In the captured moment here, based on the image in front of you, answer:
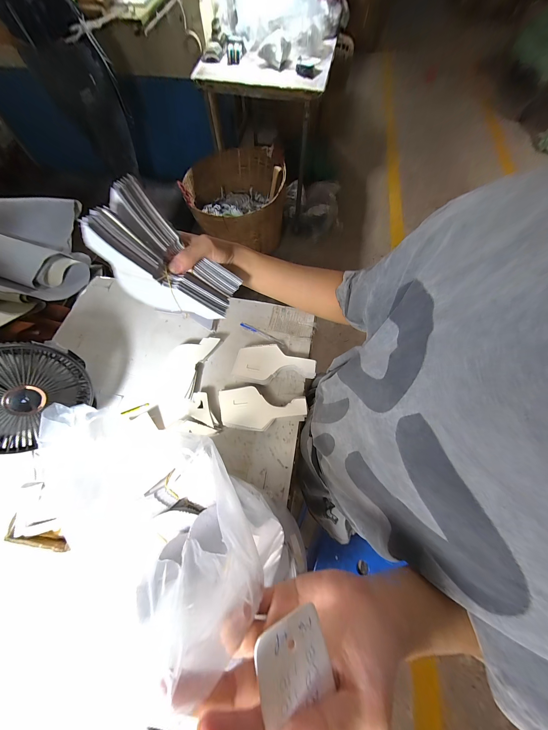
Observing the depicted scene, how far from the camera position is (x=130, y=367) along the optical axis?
64.8cm

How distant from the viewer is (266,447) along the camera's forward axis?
1.845ft

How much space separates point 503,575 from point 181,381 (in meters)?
0.61

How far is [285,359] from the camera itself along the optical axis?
23.92 inches

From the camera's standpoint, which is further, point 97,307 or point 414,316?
point 97,307

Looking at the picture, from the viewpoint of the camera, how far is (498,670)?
198 mm

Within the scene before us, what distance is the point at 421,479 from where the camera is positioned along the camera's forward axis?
0.22 meters

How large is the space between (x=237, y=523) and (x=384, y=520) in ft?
0.62

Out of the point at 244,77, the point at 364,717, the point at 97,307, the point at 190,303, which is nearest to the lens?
the point at 364,717

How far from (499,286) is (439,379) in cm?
8.3

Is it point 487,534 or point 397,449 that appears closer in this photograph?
point 487,534

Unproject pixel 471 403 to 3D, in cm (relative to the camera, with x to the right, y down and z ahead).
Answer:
(15.4, 3.0, 18.5)

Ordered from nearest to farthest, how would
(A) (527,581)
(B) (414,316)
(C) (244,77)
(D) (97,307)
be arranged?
1. (A) (527,581)
2. (B) (414,316)
3. (D) (97,307)
4. (C) (244,77)

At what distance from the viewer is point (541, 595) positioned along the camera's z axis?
0.523 ft

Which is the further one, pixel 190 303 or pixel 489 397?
pixel 190 303

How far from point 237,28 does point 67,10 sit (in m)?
0.98

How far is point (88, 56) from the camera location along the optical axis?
44.09 inches

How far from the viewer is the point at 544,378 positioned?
0.494 feet

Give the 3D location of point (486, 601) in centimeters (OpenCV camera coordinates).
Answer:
(17.4, 19.3, 19.3)

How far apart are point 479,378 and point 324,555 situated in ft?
2.39

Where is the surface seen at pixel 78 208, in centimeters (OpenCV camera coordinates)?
(-92.3, -74.1, 111.4)

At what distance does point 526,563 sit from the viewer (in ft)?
0.53

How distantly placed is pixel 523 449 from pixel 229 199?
2.03 metres
